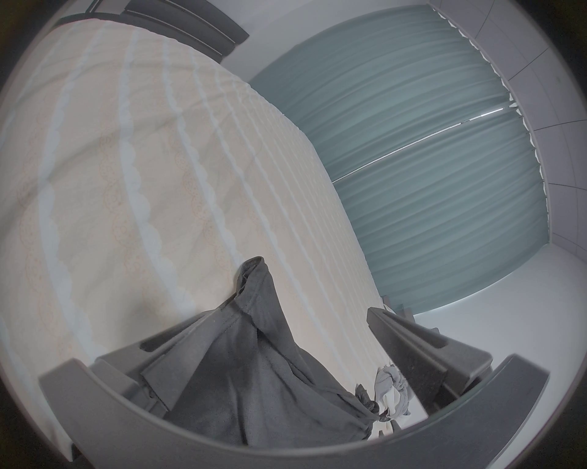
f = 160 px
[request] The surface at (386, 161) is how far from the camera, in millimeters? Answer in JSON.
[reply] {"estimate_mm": 1196}
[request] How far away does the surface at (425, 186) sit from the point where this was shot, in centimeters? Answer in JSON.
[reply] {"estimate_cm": 111.5}
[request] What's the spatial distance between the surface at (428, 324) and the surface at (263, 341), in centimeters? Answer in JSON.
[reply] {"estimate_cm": 190.9}
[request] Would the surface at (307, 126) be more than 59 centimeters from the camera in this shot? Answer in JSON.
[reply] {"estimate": true}
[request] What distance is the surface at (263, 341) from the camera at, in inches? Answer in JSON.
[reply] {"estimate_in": 5.9}
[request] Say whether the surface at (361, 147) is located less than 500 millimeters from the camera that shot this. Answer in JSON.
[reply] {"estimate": false}
